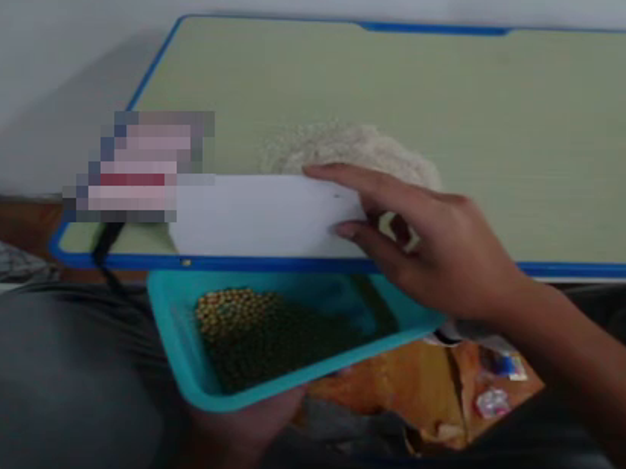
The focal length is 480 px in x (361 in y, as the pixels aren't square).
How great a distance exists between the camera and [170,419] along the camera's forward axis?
0.431m

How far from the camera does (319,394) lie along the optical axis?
0.963m

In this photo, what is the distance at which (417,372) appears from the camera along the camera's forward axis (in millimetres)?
961

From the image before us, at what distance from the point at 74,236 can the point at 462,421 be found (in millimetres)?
827

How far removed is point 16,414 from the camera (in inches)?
16.92

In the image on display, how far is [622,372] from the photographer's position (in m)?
0.269

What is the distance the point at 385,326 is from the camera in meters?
0.434

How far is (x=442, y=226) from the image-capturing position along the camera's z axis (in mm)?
249

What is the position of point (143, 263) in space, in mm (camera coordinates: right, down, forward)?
(-114, 24, 344)

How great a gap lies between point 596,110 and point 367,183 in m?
0.510

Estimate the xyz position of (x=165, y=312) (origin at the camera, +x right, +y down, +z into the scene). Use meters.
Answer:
(-0.099, 0.066, 0.348)

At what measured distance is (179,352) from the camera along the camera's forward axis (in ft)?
1.098

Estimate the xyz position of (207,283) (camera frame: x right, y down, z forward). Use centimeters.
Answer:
(-9.4, 5.5, 46.0)

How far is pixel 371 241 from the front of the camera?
29.1 centimetres
